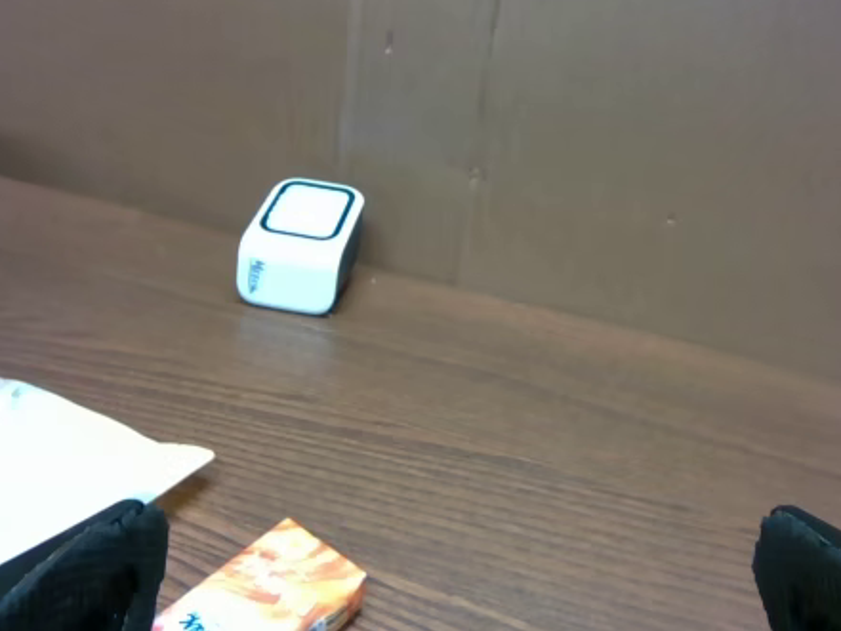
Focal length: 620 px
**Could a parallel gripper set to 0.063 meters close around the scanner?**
no

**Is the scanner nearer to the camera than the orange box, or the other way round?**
the orange box

